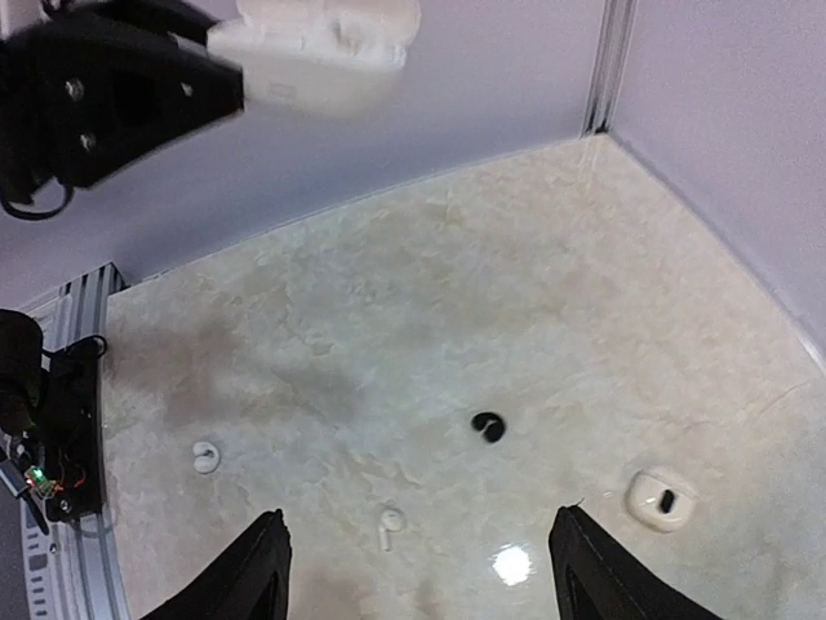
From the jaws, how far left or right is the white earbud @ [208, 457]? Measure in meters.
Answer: 0.171 m left
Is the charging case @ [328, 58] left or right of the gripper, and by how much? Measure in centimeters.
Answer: 2.6 cm left
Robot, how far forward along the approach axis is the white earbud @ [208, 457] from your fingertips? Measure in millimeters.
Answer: roughly 181 mm
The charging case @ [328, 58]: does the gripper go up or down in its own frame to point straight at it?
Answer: up
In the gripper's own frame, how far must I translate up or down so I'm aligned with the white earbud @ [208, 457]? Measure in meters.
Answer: 0.161 m down
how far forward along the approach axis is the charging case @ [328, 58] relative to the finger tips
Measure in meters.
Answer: roughly 0.071 m
